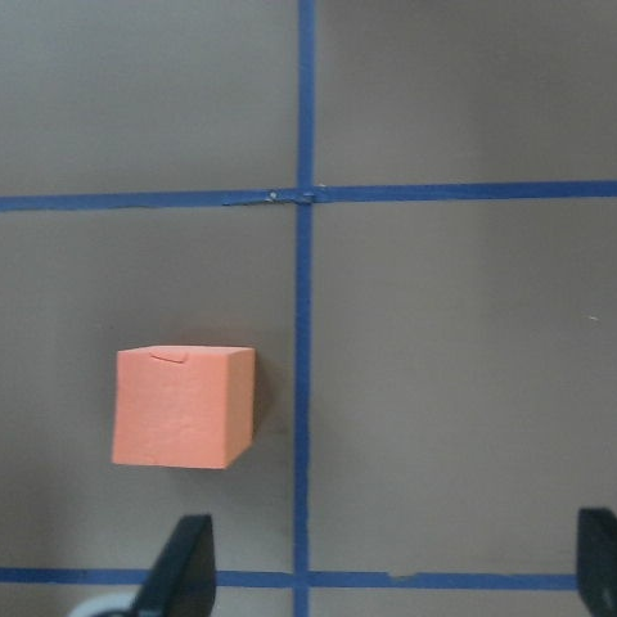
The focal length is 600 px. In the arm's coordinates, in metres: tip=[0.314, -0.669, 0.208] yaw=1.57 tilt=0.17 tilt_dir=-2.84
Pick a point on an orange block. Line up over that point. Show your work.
Orange block: at (183, 395)
Going straight down, the gripper lands at: (388, 425)
Error right in the picture ~ -0.107 m
Error up in the picture ~ 0.025 m
Picture right, in the arm's axes = (cos(yaw), sin(yaw)) = (cos(1.57), sin(1.57)) = (0.001, 1.000)
Picture up, in the arm's axes = (-sin(yaw), cos(yaw)) = (-1.000, 0.001)
Move = error right * picture right + error up * picture up = -0.107 * (0.001, 1.000) + 0.025 * (-1.000, 0.001) = (-0.025, -0.107) m
New position = tip + move = (0.314, -0.669) + (-0.025, -0.107) = (0.289, -0.776) m
Length of the move = sqrt((-0.025)**2 + (-0.107)**2) = 0.110 m
Already lined up (within 0.02 m)? 0.110 >= 0.02, so no
